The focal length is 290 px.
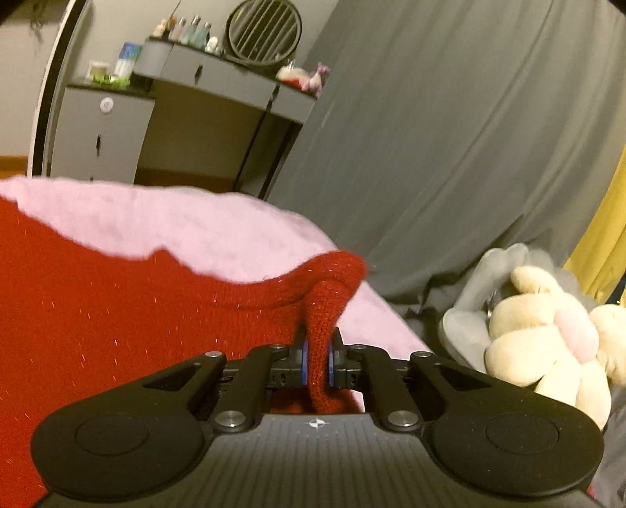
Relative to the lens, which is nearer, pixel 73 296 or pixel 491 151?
pixel 73 296

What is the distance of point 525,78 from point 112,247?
1.162 metres

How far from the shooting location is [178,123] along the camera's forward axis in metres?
1.286

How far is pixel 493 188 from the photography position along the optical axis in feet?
2.585

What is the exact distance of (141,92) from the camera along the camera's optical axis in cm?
82.1

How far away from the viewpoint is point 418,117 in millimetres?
943

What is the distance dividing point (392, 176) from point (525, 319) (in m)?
0.704

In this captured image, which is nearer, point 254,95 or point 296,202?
point 254,95

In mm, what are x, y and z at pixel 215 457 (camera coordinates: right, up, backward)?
(-19, -36, -45)

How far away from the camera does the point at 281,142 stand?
58.78 inches

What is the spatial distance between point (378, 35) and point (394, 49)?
145 mm

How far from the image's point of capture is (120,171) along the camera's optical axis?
0.948 metres

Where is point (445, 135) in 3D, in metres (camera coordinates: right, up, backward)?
(0.447, 0.462, -0.880)

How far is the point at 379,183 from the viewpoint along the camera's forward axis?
108.1 centimetres

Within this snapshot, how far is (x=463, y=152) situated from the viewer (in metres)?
0.845

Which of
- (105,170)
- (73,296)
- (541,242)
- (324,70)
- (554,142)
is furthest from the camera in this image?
(324,70)

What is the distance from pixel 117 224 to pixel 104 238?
0.030 metres

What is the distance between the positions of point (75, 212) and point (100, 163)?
0.963 meters

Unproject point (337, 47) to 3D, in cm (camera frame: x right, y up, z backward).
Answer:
(10.3, 116.1, -121.6)

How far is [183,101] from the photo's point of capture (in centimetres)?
121.7

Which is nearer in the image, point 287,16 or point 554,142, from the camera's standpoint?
point 554,142

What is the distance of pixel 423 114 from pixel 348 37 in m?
0.674

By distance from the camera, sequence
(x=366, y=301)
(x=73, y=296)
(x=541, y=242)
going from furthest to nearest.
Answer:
(x=541, y=242) → (x=366, y=301) → (x=73, y=296)
